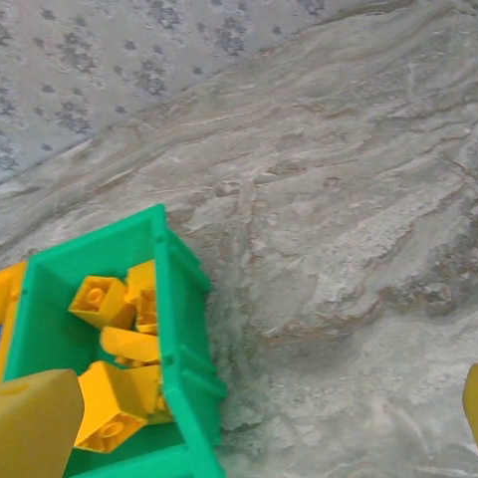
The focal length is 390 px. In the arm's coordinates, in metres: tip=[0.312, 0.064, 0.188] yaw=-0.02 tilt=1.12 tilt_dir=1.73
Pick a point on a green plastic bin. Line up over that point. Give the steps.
Green plastic bin: pixel (52, 339)
Going straight down, the gripper lands at: (376, 468)
Error right in the image ≈ -0.207 m
Error up in the image ≈ 0.085 m
Image right, in the arm's axes = (cos(yaw), sin(yaw)) = (cos(-0.02), sin(-0.02)) = (1.000, -0.020)
Image up, in the arm's axes = (-sin(yaw), cos(yaw)) = (0.020, 1.000)
Move = error right · image right + error up · image up = -0.207 · (1.000, -0.020) + 0.085 · (0.020, 1.000) = (-0.205, 0.089) m
New position = tip + move = (0.312, 0.064) + (-0.205, 0.089) = (0.107, 0.153) m
Distance to move = √((-0.205)² + 0.089²) = 0.223 m
Lined up already (within 0.02 m)? 0.223 ≥ 0.02, so no
